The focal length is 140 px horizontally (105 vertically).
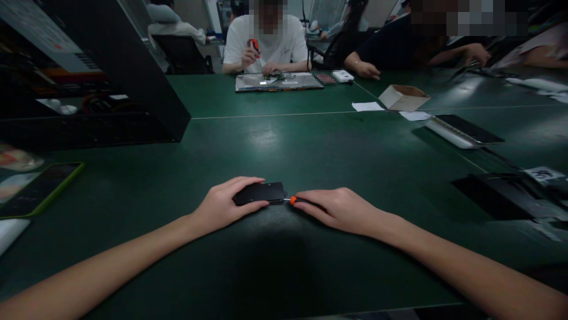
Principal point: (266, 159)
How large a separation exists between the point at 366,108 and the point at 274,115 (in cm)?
36.9

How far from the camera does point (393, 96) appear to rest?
1.698ft

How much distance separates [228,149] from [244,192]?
0.653 feet

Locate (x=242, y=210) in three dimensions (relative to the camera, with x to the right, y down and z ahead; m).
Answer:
(-0.039, 0.111, 0.229)

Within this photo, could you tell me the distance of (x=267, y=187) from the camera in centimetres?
25.7

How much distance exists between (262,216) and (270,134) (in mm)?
304

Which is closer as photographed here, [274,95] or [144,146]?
[144,146]

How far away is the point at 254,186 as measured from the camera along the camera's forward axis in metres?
0.258

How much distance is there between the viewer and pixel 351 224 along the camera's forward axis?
0.202m

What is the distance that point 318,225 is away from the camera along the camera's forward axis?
0.247 metres

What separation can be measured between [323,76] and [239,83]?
1.614ft

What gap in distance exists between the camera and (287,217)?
10.26 inches

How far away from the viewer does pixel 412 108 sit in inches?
21.17

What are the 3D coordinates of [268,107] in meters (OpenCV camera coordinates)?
(0.009, -0.273, 0.542)

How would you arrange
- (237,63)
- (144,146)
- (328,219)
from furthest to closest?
(237,63), (144,146), (328,219)

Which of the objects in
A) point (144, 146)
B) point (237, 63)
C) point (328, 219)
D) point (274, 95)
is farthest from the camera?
point (237, 63)

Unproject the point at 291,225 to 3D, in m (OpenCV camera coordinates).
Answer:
(0.045, 0.155, 0.250)

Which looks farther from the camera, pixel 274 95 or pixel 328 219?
pixel 274 95

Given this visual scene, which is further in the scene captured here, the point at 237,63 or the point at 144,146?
the point at 237,63

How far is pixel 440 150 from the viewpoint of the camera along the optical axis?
385 millimetres

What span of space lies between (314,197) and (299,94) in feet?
2.053

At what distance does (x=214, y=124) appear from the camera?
47.9cm

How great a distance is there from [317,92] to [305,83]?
12.9 centimetres
